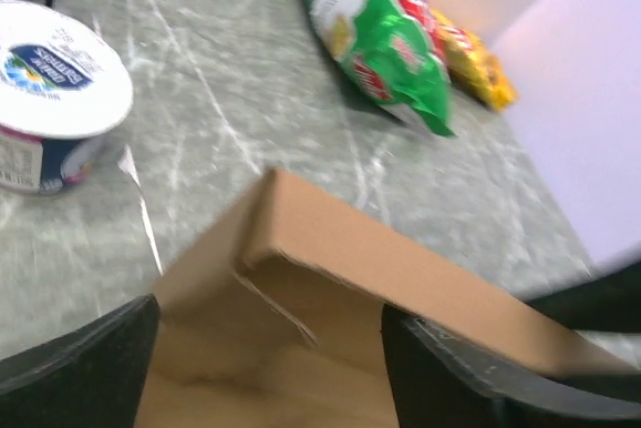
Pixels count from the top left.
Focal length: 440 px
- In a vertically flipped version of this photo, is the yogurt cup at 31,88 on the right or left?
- left
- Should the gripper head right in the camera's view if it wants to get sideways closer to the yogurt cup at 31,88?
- no
